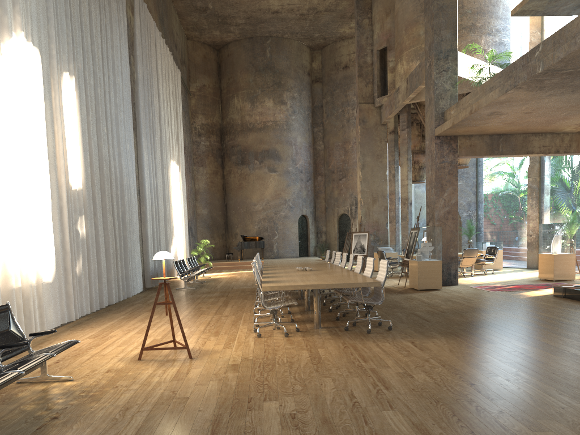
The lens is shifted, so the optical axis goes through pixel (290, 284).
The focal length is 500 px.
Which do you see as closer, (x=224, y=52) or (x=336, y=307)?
(x=336, y=307)

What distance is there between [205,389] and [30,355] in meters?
1.71

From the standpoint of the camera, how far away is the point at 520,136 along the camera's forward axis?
12796 millimetres

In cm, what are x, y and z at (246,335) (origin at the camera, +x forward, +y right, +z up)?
(727, -63, -73)

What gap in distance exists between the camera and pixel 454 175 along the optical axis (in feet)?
42.0

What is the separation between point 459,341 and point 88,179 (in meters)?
7.47

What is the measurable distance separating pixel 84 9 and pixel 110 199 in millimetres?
3739

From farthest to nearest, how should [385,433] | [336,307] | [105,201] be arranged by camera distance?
[105,201] > [336,307] > [385,433]

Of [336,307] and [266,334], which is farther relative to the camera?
[336,307]

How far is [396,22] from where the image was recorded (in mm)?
17086

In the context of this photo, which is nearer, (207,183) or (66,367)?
(66,367)

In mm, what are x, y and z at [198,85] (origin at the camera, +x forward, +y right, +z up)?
(25657, -4715, 10257)

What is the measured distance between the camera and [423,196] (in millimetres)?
28232

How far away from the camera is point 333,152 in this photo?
2692 cm

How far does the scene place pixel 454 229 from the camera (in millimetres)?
12939

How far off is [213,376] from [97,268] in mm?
5850

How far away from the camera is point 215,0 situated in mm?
21225

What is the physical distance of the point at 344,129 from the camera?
26.3 m

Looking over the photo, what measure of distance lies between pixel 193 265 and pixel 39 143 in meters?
10.0

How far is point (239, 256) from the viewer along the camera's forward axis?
2443 cm

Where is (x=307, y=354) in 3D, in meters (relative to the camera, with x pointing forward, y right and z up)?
(5.91, 0.21, -0.83)

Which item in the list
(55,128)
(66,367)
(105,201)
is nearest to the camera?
(66,367)

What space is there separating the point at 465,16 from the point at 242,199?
46.2ft
